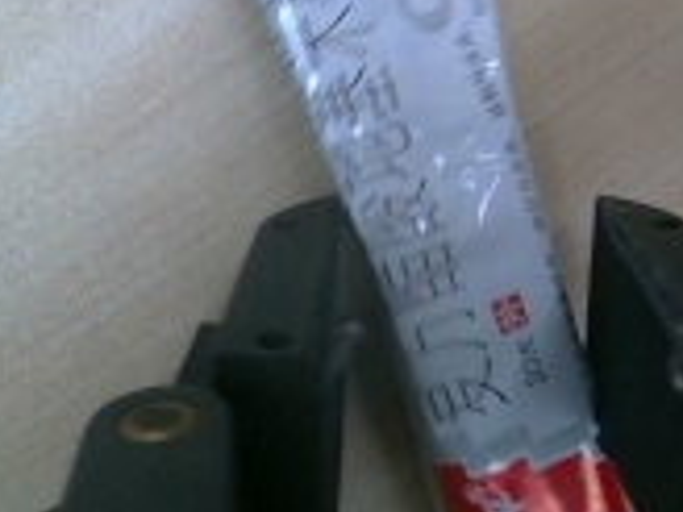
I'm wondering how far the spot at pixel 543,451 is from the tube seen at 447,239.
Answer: That's roughly 24 millimeters.
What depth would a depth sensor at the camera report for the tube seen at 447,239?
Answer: The camera is 88 millimeters from the tube seen at 447,239.
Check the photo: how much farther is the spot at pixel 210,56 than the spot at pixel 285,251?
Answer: Depth difference is 22 millimeters.
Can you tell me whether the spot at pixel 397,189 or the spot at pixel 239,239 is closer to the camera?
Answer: The spot at pixel 397,189 is the nearer one.
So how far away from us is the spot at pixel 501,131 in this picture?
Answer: About 86 millimeters.
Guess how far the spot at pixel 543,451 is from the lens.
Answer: Close to 92 millimeters.
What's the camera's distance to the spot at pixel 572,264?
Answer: 115 millimeters, roughly.
